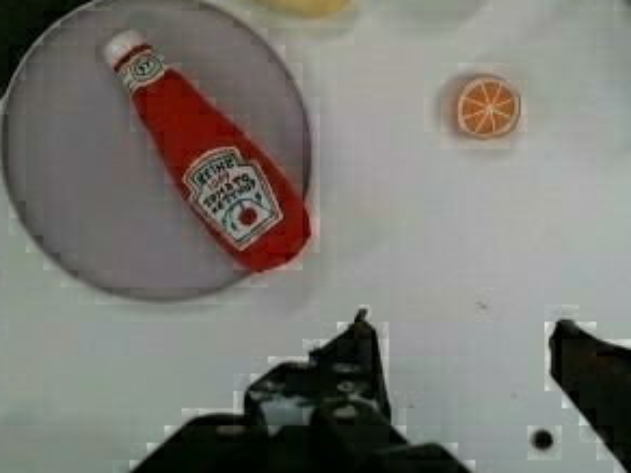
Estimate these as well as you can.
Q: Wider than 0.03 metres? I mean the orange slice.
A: Yes
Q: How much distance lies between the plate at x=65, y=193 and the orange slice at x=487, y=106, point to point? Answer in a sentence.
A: The segment joining the plate and the orange slice has a length of 0.345 metres.
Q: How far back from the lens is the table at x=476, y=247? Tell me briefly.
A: The camera is separated from the table by 0.552 metres.
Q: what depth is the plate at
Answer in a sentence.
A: The range from the camera to the plate is 0.527 metres.
